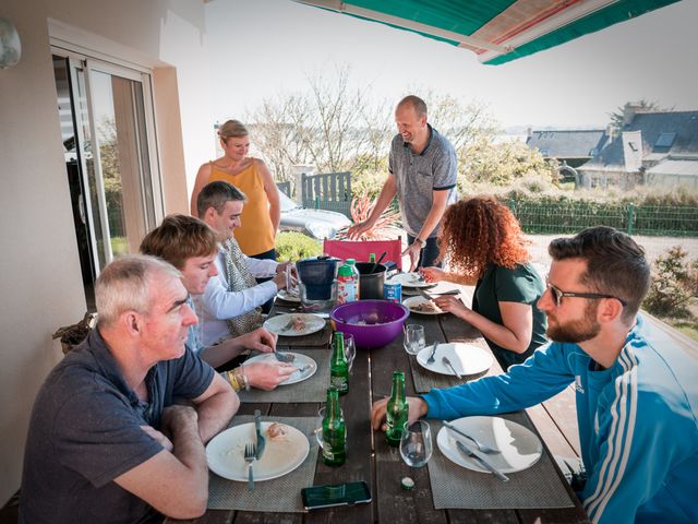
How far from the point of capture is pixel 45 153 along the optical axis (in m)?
2.52

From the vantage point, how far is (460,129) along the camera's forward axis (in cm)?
1145

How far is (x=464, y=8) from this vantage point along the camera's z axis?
328cm

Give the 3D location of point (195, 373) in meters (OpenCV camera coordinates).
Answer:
(-0.48, 0.35, 1.48)

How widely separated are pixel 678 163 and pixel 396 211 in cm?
469

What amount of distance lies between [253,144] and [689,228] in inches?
360

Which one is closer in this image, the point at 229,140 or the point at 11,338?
the point at 11,338

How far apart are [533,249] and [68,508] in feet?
27.4

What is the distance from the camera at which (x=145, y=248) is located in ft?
6.05

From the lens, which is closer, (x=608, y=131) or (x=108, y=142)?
(x=108, y=142)

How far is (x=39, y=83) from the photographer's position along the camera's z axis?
249cm

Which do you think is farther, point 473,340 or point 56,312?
point 56,312

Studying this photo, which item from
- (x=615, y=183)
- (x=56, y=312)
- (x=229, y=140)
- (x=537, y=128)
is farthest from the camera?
(x=537, y=128)

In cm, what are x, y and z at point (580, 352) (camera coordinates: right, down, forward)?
(69, 27, 141)

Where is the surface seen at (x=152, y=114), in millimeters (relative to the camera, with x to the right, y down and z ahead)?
(-1755, -1318, 4250)

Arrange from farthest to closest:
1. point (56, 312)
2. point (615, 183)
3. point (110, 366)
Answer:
point (615, 183) > point (56, 312) > point (110, 366)

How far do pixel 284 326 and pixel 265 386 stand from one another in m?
0.62

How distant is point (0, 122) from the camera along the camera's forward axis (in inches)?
87.6

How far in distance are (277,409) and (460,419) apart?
556 mm

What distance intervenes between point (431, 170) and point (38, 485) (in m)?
2.98

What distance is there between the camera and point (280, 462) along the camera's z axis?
1205mm

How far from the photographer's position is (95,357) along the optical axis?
1153 mm

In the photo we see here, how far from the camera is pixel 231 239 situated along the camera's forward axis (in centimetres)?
273
